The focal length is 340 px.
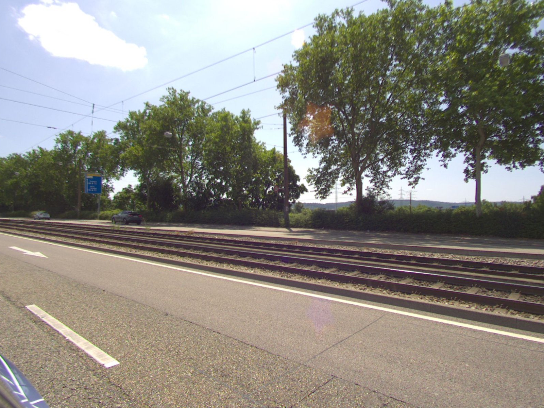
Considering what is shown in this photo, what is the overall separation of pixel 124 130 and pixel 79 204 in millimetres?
24845

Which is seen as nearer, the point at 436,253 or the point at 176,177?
the point at 436,253

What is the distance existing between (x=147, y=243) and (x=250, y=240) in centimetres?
491

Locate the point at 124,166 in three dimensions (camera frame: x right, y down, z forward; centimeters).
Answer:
(-2041, -509, 4736)

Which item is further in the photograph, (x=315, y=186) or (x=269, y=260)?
(x=315, y=186)

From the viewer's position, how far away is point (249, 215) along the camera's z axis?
1405 inches

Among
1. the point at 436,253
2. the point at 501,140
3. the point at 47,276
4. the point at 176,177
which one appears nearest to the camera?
the point at 47,276

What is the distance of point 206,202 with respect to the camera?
4291 cm

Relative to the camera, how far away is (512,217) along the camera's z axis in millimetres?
20599

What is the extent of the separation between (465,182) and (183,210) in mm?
32617

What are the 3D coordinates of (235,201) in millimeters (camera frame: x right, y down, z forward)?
(-4004, -314, 37543)

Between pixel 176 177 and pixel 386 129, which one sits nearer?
pixel 386 129

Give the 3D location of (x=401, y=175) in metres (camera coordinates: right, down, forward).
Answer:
(10.22, -2.16, 26.53)

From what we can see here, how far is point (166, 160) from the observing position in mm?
39685

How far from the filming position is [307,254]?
11684 mm

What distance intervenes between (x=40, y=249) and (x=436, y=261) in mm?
14703

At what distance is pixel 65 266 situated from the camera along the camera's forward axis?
9.19m

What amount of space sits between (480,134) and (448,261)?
16.7 meters

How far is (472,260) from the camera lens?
1042 cm

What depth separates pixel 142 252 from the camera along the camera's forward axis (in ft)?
41.0

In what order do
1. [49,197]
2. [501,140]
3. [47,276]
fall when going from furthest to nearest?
[49,197] > [501,140] > [47,276]

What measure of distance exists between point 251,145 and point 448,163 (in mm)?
19651

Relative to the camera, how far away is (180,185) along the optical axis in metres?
49.5
